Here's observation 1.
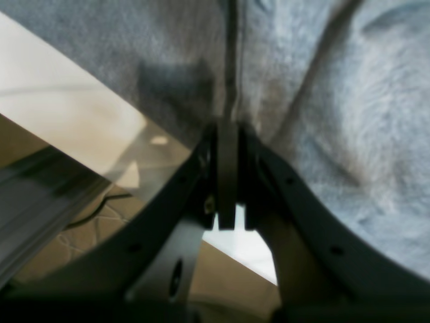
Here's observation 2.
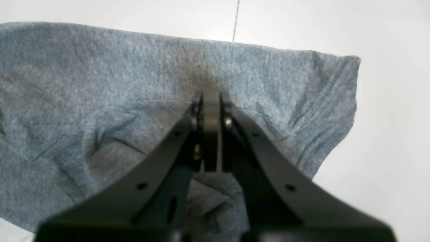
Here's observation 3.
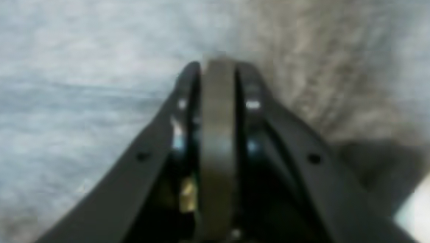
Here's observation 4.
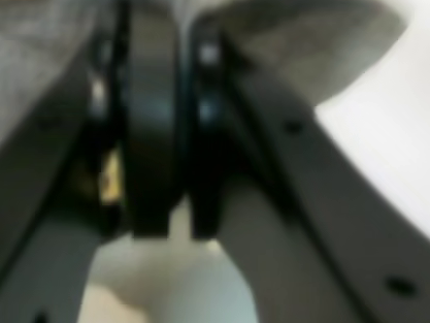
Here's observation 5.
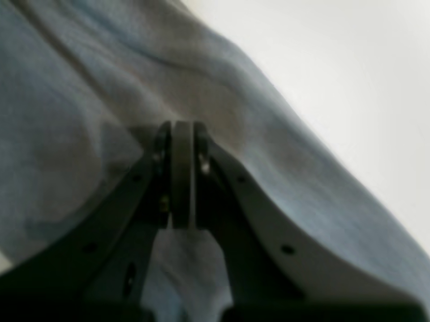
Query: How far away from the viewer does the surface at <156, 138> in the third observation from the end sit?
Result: 0.091 metres
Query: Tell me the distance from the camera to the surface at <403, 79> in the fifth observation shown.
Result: 0.157 metres
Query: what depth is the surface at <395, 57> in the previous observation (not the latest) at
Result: 0.208 metres
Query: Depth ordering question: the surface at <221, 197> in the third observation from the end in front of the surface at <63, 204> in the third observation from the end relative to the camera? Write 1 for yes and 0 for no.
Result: 1
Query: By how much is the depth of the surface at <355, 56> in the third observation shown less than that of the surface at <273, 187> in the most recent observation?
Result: 0.047 metres
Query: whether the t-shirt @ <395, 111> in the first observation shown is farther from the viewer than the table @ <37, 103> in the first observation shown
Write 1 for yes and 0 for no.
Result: 0
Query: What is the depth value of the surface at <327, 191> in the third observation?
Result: 0.073 metres
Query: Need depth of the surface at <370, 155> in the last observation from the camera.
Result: 0.161 metres
